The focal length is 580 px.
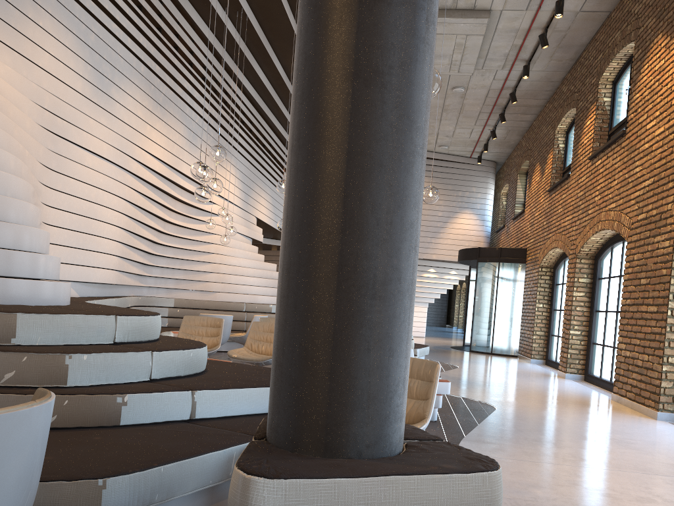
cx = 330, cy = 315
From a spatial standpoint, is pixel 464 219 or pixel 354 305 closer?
pixel 354 305

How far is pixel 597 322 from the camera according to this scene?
1013 cm

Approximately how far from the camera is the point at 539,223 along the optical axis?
13.5 m

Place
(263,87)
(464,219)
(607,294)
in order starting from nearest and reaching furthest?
(607,294) → (263,87) → (464,219)

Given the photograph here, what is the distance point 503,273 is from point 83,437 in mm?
13521

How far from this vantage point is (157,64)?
8.01m

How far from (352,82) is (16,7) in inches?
201

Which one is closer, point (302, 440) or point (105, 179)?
point (302, 440)

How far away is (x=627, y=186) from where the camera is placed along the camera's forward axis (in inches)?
322

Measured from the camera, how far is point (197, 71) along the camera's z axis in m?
9.60

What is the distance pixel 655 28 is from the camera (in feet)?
25.3

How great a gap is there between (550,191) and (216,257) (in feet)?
24.1

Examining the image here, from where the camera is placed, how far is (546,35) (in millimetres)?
10141

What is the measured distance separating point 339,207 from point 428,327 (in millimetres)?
30588

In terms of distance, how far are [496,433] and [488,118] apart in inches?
469

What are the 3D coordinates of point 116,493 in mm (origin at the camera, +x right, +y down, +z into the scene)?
(-809, 671, 2200)

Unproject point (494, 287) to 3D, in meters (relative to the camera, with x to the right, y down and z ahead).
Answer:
(4.25, -0.73, 14.99)

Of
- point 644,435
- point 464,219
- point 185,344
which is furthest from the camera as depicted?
point 464,219

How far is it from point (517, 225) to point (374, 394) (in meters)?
16.0

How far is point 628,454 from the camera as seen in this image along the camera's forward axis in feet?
15.8

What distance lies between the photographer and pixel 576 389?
29.8 feet

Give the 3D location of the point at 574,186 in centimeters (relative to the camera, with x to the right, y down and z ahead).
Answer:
(457, -242, 1084)

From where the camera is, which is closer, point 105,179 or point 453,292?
point 105,179
